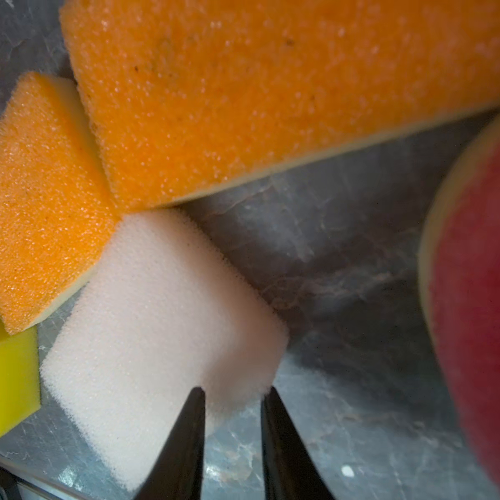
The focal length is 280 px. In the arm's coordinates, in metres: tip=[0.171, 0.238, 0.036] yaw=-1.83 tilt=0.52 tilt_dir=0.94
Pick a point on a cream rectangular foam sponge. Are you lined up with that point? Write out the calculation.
Cream rectangular foam sponge: at (168, 327)
Spot straight below the gripper: (224, 403)
Gap right in the image ≈ -0.020 m
Gap up in the image ≈ 0.023 m
Image right, in the arm's axes = (cos(yaw), sin(yaw)) = (cos(-1.83), sin(-1.83)) = (-0.256, -0.967)
Image up, in the arm's axes = (-sin(yaw), cos(yaw)) = (0.967, -0.256)
Move = gap right × image right + gap up × image up = -0.020 × (-0.256, -0.967) + 0.023 × (0.967, -0.256) = (0.027, 0.013) m
New position = tip + move = (0.171, 0.238) + (0.027, 0.013) = (0.198, 0.251) m
Distance to move = √(0.027² + 0.013²) = 0.030 m
Lined up (within 0.02 m)? 0.030 ≥ 0.02, so no
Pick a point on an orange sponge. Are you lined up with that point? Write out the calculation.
Orange sponge: at (226, 91)
Spot straight below the gripper: (224, 403)
Gap right in the image ≈ -0.002 m
Gap up in the image ≈ 0.090 m
Image right, in the arm's axes = (cos(yaw), sin(yaw)) = (cos(-1.83), sin(-1.83)) = (-0.256, -0.967)
Image up, in the arm's axes = (-sin(yaw), cos(yaw)) = (0.967, -0.256)
Move = gap right × image right + gap up × image up = -0.002 × (-0.256, -0.967) + 0.090 × (0.967, -0.256) = (0.088, -0.021) m
New position = tip + move = (0.171, 0.238) + (0.088, -0.021) = (0.259, 0.217) m
Distance to move = √(0.088² + (-0.021)²) = 0.090 m
Lined up (within 0.02 m)? 0.090 ≥ 0.02, so no
